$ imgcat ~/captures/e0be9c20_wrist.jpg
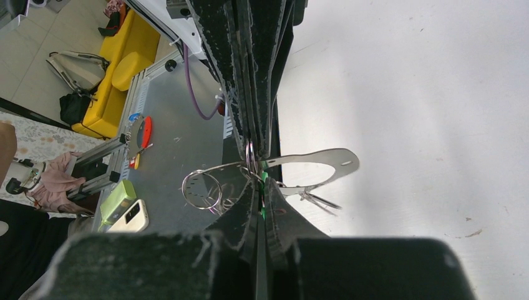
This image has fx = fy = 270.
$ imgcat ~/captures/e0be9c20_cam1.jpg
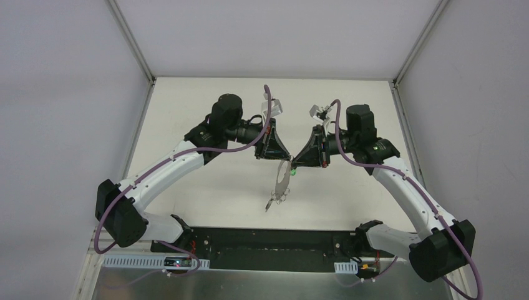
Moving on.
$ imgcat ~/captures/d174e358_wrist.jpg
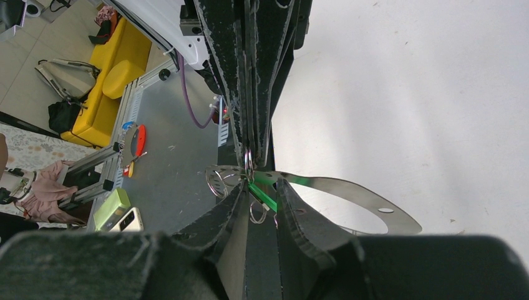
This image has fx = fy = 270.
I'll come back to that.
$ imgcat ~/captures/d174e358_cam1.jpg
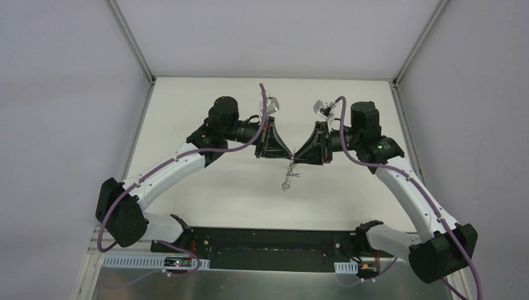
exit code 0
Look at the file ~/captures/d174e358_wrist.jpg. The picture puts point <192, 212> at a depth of 0.554 m.
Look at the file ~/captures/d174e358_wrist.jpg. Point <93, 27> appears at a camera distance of 2.910 m.
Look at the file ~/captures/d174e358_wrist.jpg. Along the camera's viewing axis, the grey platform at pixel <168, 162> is 0.668 m out.
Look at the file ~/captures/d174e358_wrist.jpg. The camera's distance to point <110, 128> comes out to 2.302 m.
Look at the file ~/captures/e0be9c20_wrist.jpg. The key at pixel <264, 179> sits 0.138 m from the camera.
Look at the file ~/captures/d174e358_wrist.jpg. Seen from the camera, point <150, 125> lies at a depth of 0.791 m.
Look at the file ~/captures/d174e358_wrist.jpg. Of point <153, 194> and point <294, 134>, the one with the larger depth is point <153, 194>.
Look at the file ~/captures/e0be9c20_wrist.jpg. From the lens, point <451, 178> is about 0.329 m away.
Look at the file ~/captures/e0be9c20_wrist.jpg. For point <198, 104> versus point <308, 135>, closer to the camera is point <308, 135>.
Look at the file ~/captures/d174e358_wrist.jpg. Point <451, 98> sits 0.385 m from the camera.
